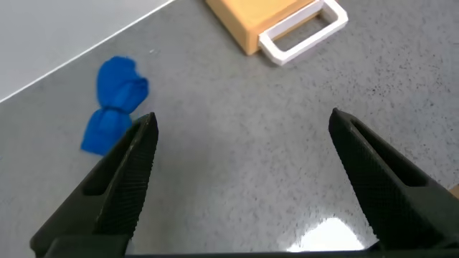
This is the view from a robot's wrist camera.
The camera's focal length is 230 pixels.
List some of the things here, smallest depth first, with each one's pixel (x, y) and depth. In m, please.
- orange drawer box: [252, 24]; 0.358 m
- blue cloth: [120, 89]; 0.381 m

